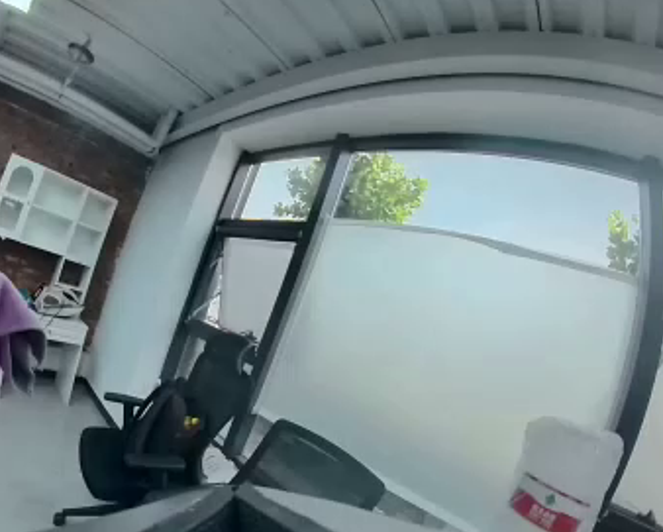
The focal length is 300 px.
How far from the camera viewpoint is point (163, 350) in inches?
78.83

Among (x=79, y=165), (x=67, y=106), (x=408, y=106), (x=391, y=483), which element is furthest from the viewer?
(x=79, y=165)

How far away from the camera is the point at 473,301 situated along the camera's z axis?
1408mm

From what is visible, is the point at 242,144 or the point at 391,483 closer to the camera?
the point at 391,483

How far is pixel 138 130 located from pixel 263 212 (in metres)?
1.47

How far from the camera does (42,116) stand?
1.82 meters

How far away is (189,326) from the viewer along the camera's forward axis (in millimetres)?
2098

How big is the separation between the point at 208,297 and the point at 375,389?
1.50 meters

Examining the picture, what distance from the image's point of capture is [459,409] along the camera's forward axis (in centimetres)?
123.8

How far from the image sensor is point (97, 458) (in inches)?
31.94

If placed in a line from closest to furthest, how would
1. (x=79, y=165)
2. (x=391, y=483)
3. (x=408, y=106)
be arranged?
(x=391, y=483) → (x=408, y=106) → (x=79, y=165)

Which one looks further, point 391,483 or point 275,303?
point 275,303

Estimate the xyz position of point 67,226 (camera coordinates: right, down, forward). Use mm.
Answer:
(-2201, -484, 1958)

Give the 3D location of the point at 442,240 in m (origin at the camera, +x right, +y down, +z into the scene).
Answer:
(0.562, -0.138, 1.592)

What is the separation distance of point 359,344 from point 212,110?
2.16 m

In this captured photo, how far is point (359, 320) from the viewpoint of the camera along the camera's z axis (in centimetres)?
160.9

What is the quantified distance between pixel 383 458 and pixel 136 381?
1.83 meters

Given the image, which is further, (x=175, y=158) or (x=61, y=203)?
(x=175, y=158)

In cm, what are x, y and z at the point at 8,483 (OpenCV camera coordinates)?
(-155.1, 102.6, 62.2)

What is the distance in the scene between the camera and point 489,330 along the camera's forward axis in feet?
4.36

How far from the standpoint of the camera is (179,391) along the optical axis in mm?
1058

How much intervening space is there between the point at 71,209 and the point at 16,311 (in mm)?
2733

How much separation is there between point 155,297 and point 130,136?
1643mm
